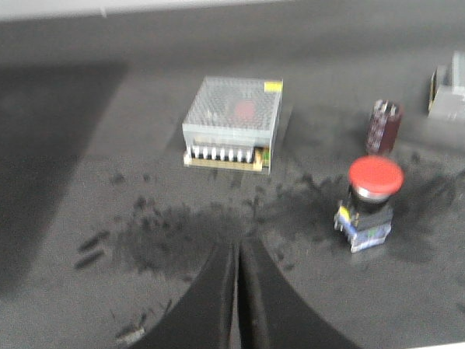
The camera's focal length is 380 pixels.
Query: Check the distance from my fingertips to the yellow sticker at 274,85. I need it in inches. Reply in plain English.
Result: Measured from the fingertips, the yellow sticker at 274,85 is 14.8 inches away.
